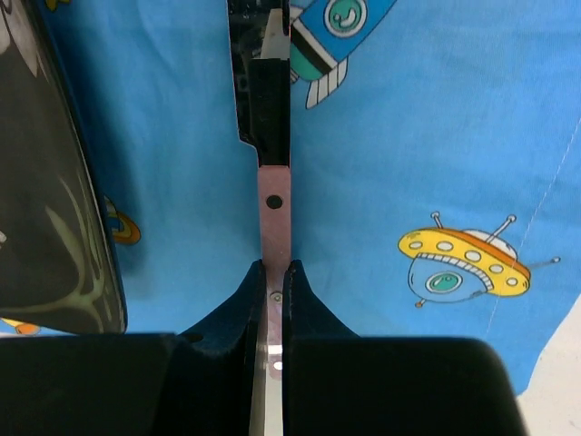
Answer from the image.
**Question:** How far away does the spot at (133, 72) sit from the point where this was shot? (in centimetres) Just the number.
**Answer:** 11.6

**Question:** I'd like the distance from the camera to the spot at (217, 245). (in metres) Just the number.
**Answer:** 0.155

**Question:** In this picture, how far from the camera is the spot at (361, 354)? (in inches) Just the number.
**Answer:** 1.3

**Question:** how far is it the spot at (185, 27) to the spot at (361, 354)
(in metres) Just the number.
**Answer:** 0.108

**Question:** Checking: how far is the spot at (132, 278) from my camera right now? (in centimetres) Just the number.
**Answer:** 17.7

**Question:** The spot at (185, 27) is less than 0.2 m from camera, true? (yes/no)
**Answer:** yes

